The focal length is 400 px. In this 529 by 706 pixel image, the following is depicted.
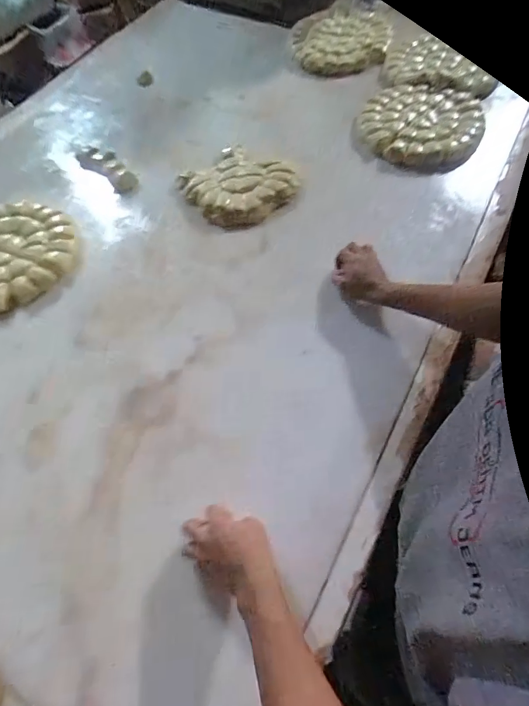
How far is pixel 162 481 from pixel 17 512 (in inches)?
7.51

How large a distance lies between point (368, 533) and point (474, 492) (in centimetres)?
25.0

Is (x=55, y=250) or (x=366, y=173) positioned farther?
(x=366, y=173)

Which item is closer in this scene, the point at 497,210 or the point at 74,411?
the point at 74,411

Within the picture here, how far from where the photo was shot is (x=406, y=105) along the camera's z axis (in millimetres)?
931

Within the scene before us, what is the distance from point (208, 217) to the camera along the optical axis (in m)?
0.807

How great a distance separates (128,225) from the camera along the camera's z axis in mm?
829

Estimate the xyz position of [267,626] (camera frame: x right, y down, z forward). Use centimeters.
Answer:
(0.3, 25.6, 37.9)

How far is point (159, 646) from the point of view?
49.2 cm

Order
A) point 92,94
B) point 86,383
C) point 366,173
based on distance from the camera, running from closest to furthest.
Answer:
point 86,383 → point 366,173 → point 92,94

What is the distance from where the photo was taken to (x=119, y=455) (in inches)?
22.81

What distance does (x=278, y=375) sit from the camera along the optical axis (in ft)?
2.123

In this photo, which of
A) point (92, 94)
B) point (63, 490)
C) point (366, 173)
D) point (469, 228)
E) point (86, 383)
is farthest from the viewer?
point (92, 94)

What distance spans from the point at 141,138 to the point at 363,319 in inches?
33.03

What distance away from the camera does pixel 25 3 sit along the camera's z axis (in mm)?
2058

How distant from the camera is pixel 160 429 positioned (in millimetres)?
600

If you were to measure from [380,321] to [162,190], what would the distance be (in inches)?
20.95

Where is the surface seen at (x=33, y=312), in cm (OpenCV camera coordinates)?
(-40.4, -7.0, 70.8)

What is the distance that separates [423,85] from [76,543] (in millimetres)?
1144

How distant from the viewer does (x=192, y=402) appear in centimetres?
62.3

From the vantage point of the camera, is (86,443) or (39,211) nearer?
(86,443)

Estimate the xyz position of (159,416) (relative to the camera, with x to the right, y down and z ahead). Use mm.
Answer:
(-159, 95, 610)

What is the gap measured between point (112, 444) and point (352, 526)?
354mm
